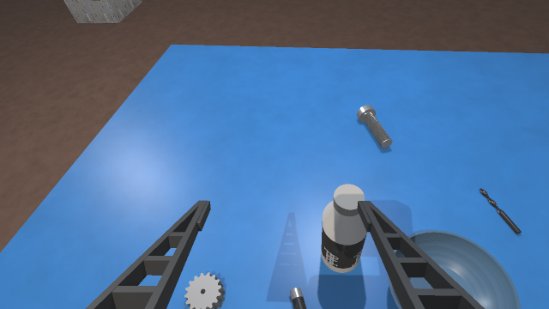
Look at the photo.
[request] What's the spatial distance between the bottle at (x=343, y=230) and the bolt at (x=374, y=125)?
[reply] approx 26.5 cm
[request] Tell me the distance between the camera and the bolt at (x=374, y=125).
[reply] Estimated at 52.0 cm.
[request] Given 74 cm, is the gear at (x=205, y=293) nearer the camera than that?
[reply] Yes
[request] Compute the depth of the spot at (x=253, y=37) in camera coordinates.
[reply] I'd estimate 219.0 cm.
[request] The bowl at (x=465, y=269) — depth?
[reply] Roughly 36.7 cm from the viewpoint.
[request] Which is farther away in this picture, the bottle at (x=343, y=230) or the spot at (x=229, y=269)?
[reply] The more distant is the spot at (x=229, y=269).
[request] The spot at (x=207, y=178) — depth?
[reply] 51.2 cm from the camera.
